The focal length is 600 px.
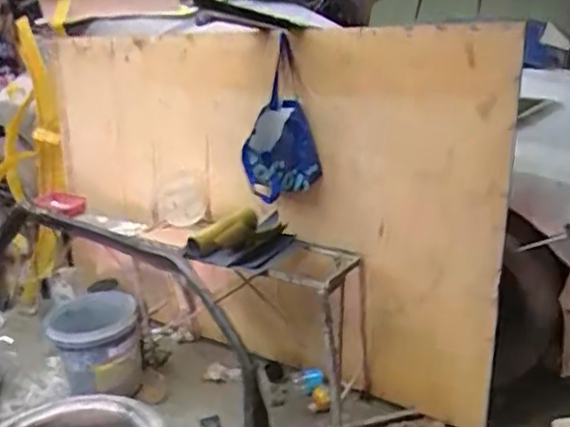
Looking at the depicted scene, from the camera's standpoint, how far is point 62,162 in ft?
8.144

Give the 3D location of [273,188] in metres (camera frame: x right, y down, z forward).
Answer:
(-0.035, -0.077, 1.883)

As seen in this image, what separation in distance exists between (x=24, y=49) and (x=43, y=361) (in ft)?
4.387

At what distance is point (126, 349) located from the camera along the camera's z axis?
2027 millimetres

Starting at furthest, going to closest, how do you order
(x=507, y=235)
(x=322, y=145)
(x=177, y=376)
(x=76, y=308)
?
(x=76, y=308), (x=177, y=376), (x=322, y=145), (x=507, y=235)

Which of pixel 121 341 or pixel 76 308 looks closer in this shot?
pixel 121 341

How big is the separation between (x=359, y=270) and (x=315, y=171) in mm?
346

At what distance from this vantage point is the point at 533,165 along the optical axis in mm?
2027

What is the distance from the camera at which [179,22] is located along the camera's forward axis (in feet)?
7.015

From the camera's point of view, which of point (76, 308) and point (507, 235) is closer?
point (507, 235)

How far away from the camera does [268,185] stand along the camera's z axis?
1.836 metres

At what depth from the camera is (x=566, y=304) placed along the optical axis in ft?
5.687

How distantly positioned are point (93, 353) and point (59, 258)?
76.6cm

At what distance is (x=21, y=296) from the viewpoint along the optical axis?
2600 millimetres

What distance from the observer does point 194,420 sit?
1.956m

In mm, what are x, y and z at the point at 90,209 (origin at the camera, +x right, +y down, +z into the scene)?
(-749, -17, 2313)

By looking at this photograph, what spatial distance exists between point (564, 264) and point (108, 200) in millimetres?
1598

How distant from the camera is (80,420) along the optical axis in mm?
1883

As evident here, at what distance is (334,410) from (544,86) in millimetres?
1463

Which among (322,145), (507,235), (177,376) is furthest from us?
(177,376)

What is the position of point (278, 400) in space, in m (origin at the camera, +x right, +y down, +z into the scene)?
(-0.022, 0.650, 2.091)

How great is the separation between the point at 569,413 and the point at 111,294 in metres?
1.610
